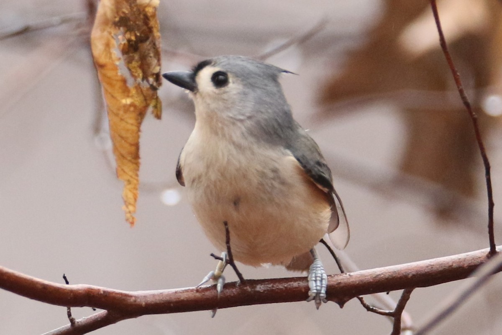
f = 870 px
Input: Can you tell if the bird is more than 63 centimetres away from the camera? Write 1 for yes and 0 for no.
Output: 0
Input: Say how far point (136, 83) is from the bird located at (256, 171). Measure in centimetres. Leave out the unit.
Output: 4.9
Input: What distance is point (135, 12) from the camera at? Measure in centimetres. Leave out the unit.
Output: 27.1
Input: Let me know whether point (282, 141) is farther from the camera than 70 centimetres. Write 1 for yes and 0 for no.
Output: 0
